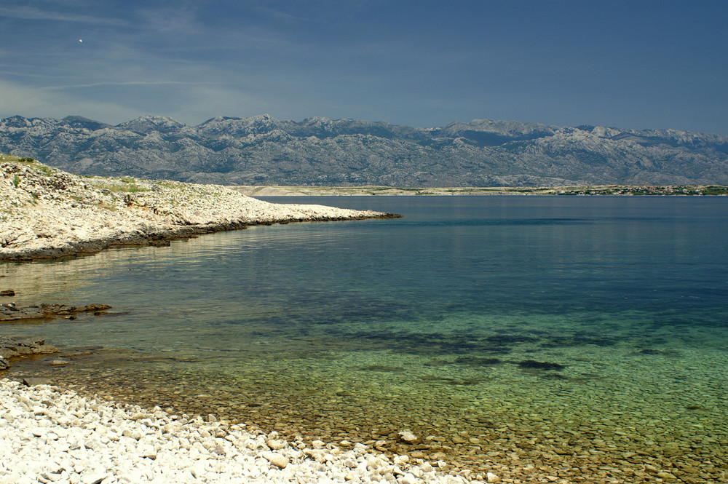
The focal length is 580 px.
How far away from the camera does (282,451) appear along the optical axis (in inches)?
420

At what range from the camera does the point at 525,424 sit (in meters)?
12.1

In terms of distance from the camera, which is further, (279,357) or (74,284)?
(74,284)

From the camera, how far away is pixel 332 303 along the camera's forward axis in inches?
1024

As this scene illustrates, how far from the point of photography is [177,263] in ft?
133

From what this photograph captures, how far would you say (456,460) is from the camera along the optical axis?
1047cm

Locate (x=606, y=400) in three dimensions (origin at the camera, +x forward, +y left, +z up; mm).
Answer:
(13406, -5618, -3683)

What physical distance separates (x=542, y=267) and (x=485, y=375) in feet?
81.6

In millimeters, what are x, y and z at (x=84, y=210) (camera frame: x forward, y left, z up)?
(59406, 28788, 3219)

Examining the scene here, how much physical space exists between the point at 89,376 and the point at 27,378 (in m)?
1.42

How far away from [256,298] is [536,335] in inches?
517

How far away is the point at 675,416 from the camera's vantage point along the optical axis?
1248cm

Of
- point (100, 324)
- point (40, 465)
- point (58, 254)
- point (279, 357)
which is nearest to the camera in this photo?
point (40, 465)

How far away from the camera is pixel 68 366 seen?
1603 centimetres

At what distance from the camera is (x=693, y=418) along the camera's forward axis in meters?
12.4

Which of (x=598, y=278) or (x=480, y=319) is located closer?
(x=480, y=319)

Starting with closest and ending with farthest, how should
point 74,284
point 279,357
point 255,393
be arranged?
point 255,393
point 279,357
point 74,284

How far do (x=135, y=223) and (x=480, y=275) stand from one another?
136 ft

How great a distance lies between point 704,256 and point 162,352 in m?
41.9

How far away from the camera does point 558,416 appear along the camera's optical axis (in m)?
12.5

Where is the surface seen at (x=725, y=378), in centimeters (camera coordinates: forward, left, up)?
(1500, -939, -354)

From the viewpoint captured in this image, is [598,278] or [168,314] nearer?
[168,314]

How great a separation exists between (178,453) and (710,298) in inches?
991
